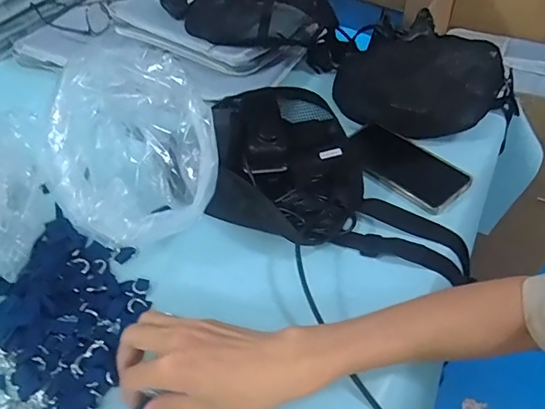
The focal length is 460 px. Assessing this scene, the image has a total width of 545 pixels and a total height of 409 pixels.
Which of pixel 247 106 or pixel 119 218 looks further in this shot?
pixel 247 106

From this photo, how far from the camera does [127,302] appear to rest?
468 millimetres

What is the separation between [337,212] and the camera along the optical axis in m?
0.536

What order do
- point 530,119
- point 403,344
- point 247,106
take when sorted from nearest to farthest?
point 403,344
point 247,106
point 530,119

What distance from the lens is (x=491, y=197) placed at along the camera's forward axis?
0.868 metres

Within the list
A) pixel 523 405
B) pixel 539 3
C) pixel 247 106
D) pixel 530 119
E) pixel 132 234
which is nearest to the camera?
pixel 132 234

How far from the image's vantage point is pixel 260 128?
531 millimetres

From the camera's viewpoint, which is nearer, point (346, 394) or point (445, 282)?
point (346, 394)

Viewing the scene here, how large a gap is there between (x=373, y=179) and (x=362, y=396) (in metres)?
0.277

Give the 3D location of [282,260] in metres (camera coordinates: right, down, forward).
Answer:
(0.011, 0.062, 0.504)

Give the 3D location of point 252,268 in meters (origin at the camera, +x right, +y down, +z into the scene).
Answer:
(-0.022, 0.070, 0.504)

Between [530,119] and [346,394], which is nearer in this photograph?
[346,394]

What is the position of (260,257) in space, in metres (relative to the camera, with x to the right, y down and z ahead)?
(-0.014, 0.059, 0.510)

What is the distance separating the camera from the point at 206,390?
0.348m

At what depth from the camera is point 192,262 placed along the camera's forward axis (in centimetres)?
50.8

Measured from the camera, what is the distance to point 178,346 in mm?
352

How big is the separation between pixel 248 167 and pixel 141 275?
16.8cm

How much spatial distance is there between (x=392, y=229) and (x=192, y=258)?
0.744 ft

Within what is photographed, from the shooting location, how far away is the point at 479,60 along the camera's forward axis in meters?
0.612

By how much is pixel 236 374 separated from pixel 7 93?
688mm

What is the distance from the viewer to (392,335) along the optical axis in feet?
1.241

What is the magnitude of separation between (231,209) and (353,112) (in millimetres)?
246

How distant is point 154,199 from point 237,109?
143mm
